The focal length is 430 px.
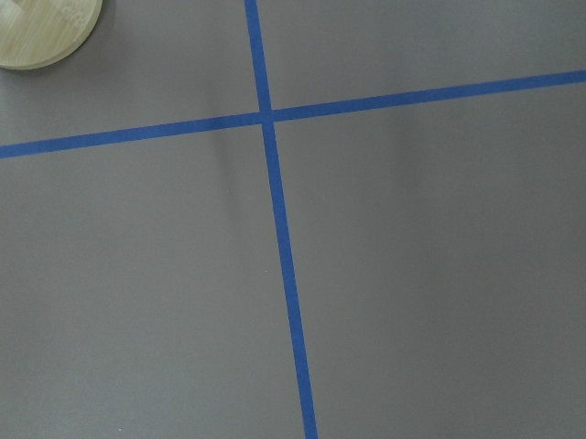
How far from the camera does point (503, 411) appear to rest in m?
0.348

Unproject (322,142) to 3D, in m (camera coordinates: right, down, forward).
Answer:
(0.024, -0.065, 0.345)

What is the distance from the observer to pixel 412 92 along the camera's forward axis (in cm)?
34.7

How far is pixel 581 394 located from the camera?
1.147ft

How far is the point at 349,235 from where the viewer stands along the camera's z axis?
345mm

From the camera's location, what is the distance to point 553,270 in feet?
1.146

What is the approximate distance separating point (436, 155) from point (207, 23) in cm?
21.4

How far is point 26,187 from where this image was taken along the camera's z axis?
338 mm

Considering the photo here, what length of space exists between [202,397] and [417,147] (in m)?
0.266

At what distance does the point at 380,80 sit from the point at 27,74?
28.3 centimetres

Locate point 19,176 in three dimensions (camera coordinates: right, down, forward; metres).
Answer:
(-0.218, -0.036, 0.338)

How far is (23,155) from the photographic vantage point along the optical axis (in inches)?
13.30

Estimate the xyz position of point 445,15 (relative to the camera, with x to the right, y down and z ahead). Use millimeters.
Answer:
(125, -170, 349)

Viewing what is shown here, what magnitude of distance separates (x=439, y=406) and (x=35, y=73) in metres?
0.422

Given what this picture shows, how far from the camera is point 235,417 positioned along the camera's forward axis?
342 mm

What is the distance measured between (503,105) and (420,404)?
0.254m

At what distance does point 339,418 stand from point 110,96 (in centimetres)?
31.8

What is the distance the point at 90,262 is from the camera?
339mm
